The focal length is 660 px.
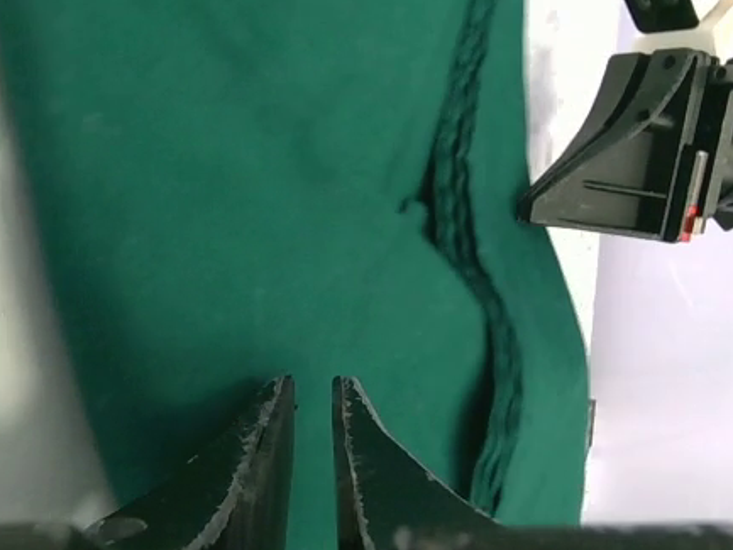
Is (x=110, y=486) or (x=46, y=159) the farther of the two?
(x=110, y=486)

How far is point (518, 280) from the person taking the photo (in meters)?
0.30

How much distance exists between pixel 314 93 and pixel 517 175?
0.17 meters

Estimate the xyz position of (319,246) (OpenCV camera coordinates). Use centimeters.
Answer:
(-1.3, -0.8, 18.3)

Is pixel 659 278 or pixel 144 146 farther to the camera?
pixel 659 278

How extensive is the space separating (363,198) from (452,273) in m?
0.07

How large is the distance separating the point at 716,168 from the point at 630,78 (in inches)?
2.58

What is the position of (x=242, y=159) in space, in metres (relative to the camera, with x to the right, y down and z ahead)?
(-0.029, -0.027, 0.155)

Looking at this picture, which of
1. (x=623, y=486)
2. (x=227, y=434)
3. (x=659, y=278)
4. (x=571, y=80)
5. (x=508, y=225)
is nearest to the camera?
(x=227, y=434)

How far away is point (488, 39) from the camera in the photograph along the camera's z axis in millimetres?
274

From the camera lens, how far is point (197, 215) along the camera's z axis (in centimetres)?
14.2

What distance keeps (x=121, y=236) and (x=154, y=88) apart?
1.19 inches

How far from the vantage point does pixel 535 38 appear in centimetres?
40.4

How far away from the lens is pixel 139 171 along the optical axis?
0.13 m

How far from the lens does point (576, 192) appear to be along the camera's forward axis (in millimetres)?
340

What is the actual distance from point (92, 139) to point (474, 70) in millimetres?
191

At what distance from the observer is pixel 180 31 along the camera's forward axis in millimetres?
134

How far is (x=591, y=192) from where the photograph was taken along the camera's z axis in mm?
343

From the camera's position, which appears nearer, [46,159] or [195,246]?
[46,159]

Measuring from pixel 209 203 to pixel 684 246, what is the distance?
74.7 centimetres

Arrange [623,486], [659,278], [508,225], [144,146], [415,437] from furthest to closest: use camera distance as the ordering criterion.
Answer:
1. [623,486]
2. [659,278]
3. [508,225]
4. [415,437]
5. [144,146]

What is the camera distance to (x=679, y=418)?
2.870 feet

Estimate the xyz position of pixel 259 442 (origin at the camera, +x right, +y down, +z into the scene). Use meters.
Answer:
(-0.016, 0.026, 0.101)
